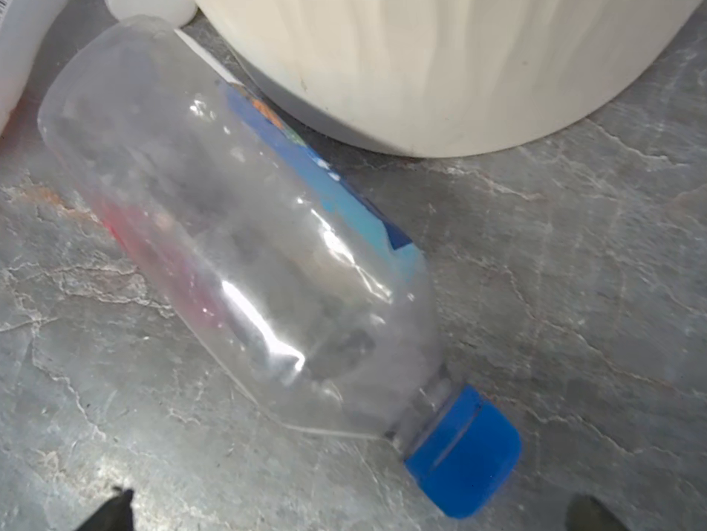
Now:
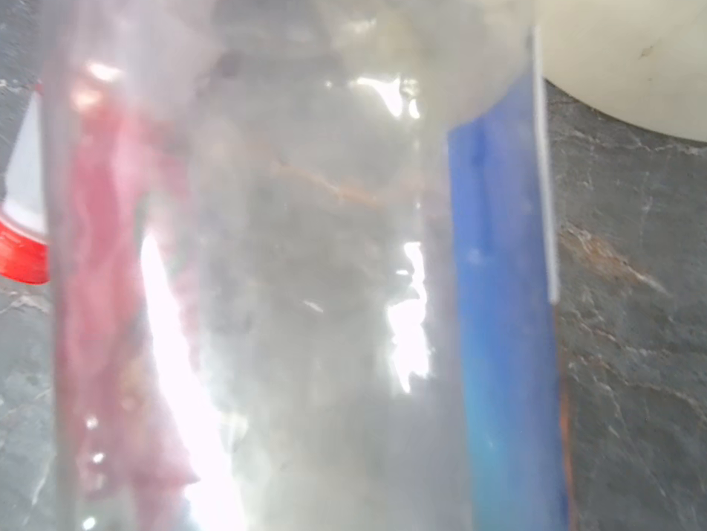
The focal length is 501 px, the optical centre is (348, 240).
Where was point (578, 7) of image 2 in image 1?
[248, 53]
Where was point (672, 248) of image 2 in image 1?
hidden
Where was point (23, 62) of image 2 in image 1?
out of view
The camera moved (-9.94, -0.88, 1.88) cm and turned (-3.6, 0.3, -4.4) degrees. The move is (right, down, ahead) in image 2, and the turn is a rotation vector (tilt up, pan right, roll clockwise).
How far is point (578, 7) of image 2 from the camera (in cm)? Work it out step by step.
In image 1: (248, 53)
Lens distortion: small, but non-square pixels can throw off triangulation
Depth ≈ 15.1 cm
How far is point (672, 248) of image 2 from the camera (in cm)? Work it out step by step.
In image 1: hidden, so can't triangulate
Depth ≈ 17.7 cm
